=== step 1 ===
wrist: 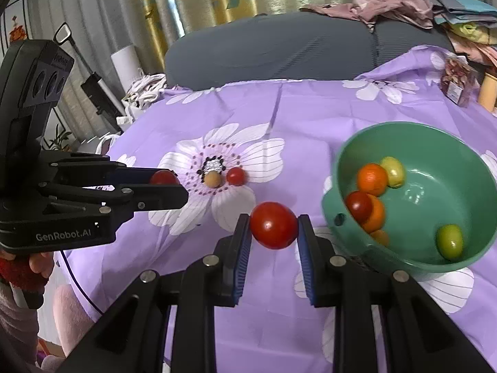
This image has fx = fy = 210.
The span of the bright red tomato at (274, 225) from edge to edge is 2.6 cm.
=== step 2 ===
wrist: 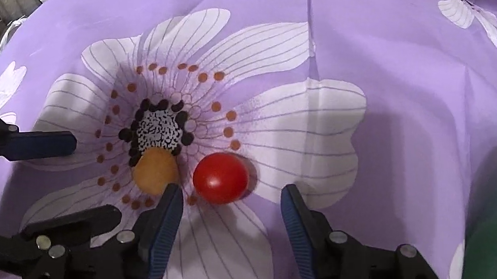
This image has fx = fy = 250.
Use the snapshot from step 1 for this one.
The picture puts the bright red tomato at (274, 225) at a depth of 10.5 cm.
